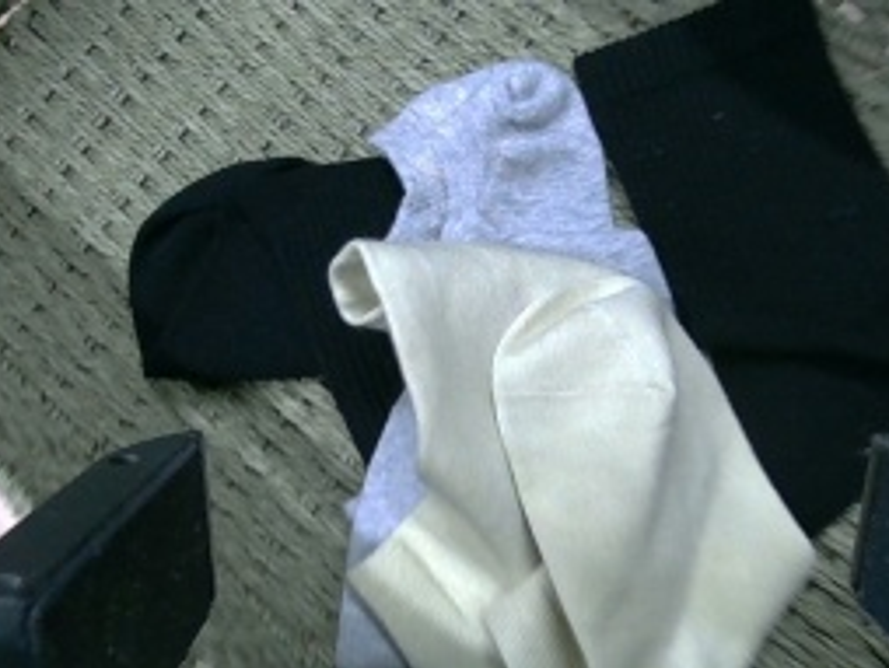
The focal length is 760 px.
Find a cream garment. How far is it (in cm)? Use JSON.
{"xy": [579, 585], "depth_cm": 17.3}
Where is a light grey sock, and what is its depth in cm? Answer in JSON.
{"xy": [491, 148], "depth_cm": 22.5}
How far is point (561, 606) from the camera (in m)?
0.172
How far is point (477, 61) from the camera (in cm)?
25.2
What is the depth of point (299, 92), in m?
0.260
